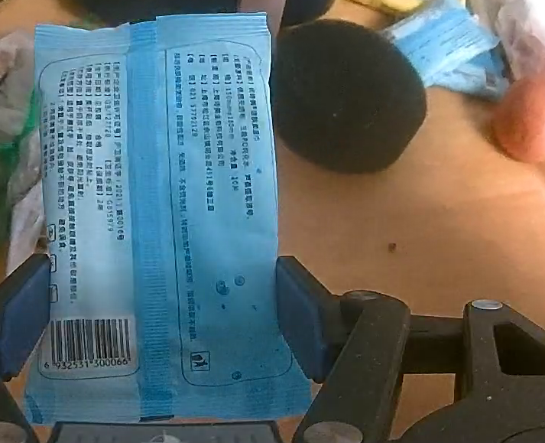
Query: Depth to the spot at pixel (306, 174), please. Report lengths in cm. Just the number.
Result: 42.2
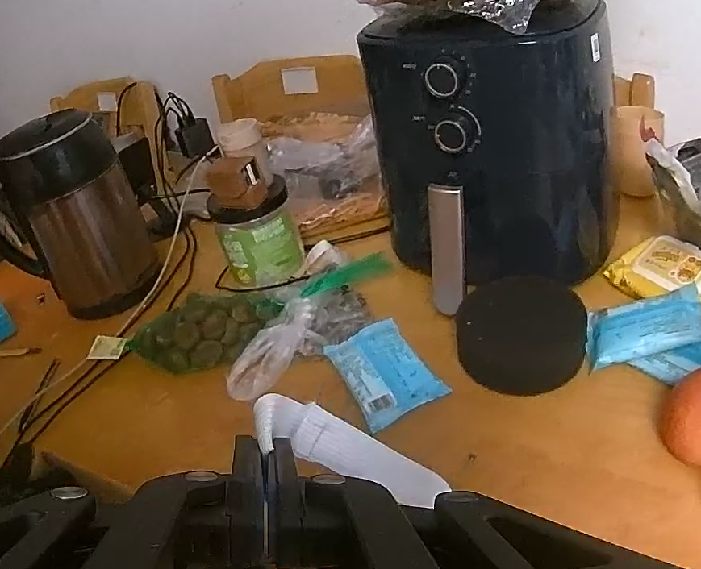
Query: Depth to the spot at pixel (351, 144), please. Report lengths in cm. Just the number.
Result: 87.8
